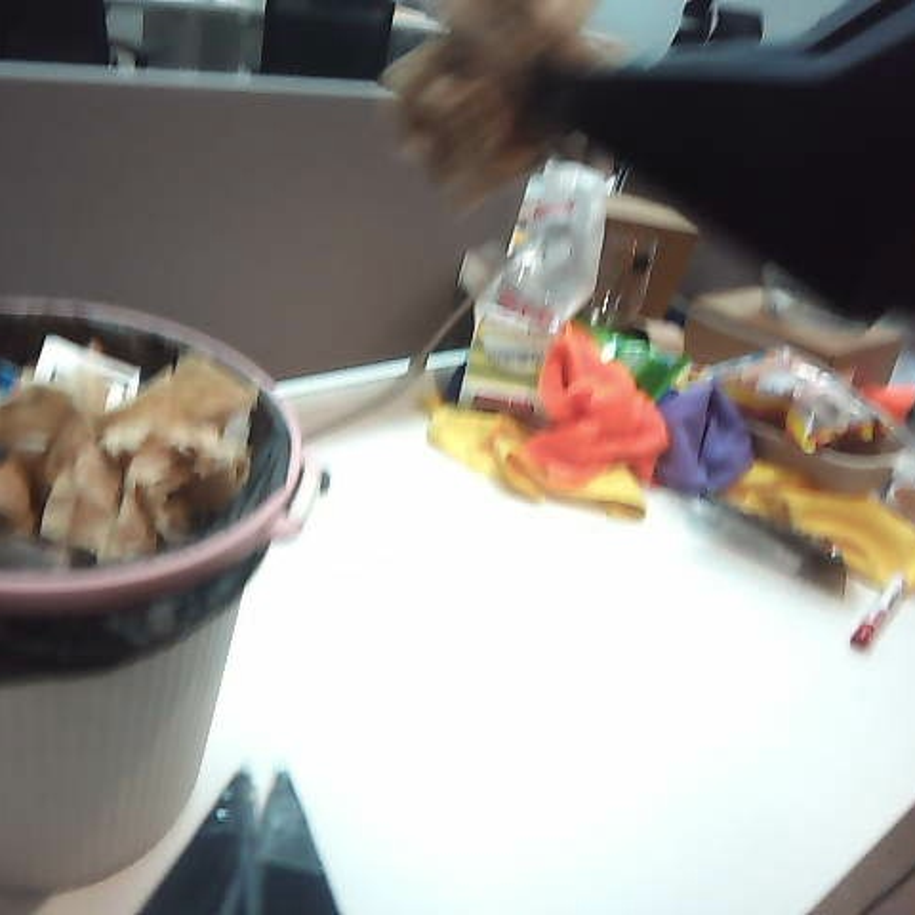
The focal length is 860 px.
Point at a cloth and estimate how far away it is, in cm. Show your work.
Location: (706, 458)
Endpoints: (704, 382), (704, 492)
Size in pixels = 492 − 382 = 110 px
Actual size ≈ 13.2 cm
Depth = focal length × actual size ÷ size in pixels = 860 × 13.2 ÷ 110 = 103.2 cm
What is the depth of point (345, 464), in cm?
93.0
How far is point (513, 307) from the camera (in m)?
1.02
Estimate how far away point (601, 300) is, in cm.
108.9
